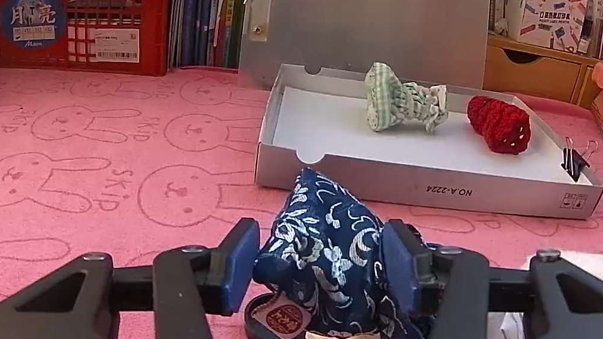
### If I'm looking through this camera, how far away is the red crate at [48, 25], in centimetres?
49.1 cm.

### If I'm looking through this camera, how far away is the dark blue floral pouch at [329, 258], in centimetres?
13.6 cm.

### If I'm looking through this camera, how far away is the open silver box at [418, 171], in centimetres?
32.7 cm.

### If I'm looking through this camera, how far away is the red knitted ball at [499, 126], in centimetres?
44.5 cm.

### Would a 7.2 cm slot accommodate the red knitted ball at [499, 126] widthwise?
Yes.

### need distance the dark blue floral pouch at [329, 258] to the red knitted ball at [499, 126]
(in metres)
0.361 m.

